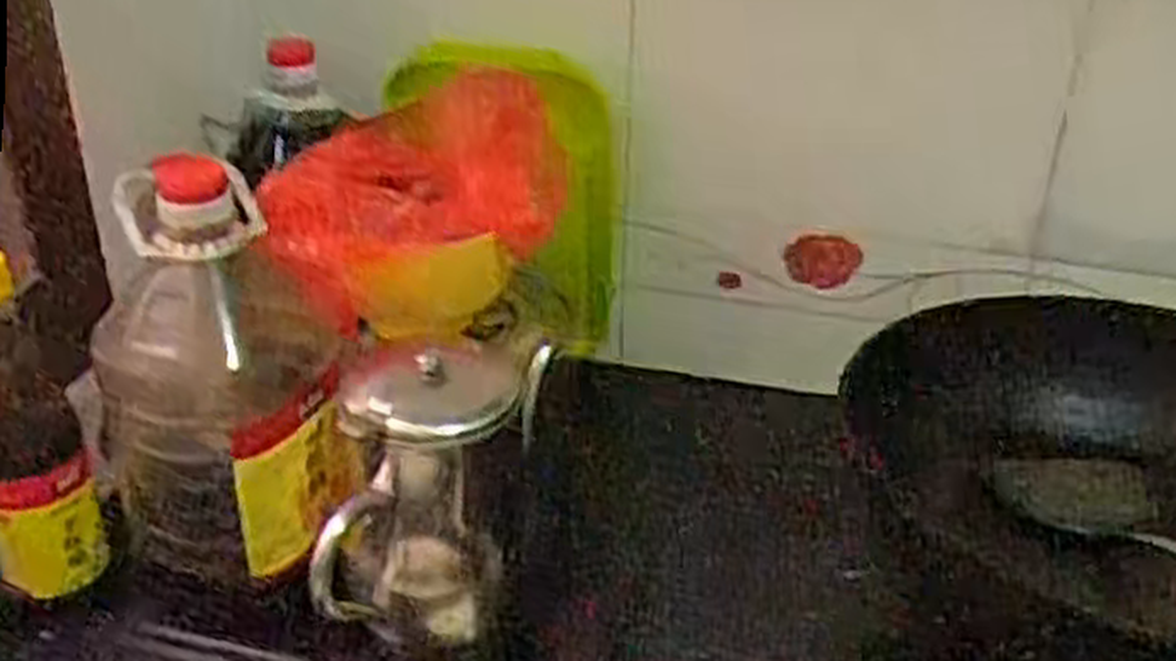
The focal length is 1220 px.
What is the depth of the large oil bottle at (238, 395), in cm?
69.7
